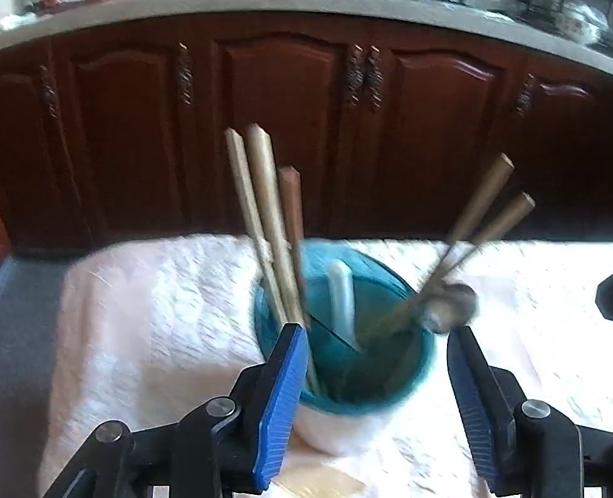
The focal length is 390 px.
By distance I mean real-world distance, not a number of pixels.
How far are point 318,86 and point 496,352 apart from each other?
2.324 feet

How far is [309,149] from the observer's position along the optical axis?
952 millimetres

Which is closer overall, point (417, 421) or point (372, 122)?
point (417, 421)

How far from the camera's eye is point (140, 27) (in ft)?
2.368

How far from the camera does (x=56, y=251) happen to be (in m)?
1.138

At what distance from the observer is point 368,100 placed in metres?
0.863

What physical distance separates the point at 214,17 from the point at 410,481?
0.881 meters

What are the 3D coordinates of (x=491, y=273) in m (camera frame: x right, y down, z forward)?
(0.204, 0.028, 0.395)

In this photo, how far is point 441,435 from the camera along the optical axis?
296 millimetres

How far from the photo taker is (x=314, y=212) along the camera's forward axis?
1080mm

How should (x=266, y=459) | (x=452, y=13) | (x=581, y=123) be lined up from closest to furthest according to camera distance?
(x=266, y=459), (x=452, y=13), (x=581, y=123)

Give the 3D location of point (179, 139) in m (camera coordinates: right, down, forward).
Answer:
(-0.329, -0.272, 0.918)

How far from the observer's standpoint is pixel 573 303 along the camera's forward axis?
0.386 meters

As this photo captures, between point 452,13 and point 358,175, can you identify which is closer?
point 452,13

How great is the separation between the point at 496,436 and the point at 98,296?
0.387 m

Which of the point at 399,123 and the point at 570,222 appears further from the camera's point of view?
the point at 570,222

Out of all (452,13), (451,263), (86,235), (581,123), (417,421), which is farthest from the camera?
(86,235)

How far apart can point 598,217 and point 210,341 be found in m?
1.217

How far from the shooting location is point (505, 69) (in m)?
0.790

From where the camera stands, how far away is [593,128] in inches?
34.54

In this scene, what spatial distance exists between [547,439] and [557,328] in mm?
397

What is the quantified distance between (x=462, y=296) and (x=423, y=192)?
2.785 feet

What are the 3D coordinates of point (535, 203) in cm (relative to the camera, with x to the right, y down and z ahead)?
(71.9, -14.7, 106.2)
